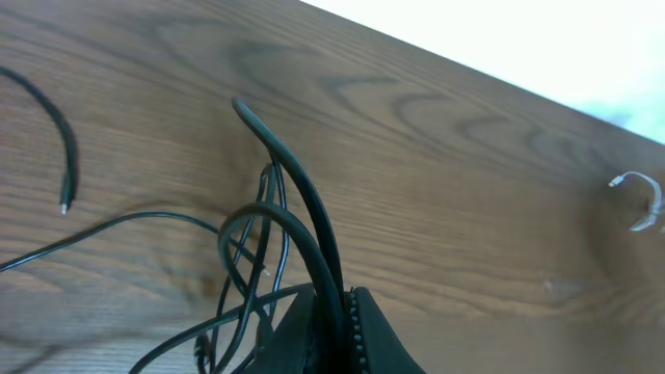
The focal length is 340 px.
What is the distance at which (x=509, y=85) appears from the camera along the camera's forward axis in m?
0.532

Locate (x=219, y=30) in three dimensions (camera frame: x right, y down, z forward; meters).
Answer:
(-0.123, -0.168, 0.359)

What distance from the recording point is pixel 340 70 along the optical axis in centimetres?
41.0

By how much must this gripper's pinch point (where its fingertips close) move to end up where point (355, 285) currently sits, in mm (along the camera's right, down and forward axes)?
(23, 70, 264)

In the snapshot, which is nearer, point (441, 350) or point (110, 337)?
point (110, 337)

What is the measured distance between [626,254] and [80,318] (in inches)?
29.54

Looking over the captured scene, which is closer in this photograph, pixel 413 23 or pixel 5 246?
pixel 5 246

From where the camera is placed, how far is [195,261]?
30.4 centimetres

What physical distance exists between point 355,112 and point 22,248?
33.4 centimetres

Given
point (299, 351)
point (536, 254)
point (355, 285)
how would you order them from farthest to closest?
point (536, 254) → point (355, 285) → point (299, 351)

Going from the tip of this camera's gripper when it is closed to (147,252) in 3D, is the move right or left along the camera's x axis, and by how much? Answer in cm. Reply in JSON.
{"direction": "left", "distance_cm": 16.2}

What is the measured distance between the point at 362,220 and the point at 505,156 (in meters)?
0.262

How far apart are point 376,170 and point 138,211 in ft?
0.816

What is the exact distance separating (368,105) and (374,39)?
0.097 metres

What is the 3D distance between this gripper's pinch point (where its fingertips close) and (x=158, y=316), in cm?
25.2

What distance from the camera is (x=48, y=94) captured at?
28.6cm

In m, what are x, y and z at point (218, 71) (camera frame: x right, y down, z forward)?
(-0.121, -0.121, 0.350)

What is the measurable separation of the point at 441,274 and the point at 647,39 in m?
0.399

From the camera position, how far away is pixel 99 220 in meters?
0.282

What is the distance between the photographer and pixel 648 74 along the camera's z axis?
0.490m

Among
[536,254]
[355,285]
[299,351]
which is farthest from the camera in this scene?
[536,254]

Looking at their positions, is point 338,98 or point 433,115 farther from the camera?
point 433,115

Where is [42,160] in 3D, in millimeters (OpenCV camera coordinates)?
(-241, -22, 275)

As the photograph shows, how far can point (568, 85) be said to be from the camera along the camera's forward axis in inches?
20.87

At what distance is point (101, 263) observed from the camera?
276 mm

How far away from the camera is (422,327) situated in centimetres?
38.0

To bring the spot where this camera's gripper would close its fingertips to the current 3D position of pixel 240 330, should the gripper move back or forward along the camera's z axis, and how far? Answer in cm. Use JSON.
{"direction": "forward", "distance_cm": 20.0}
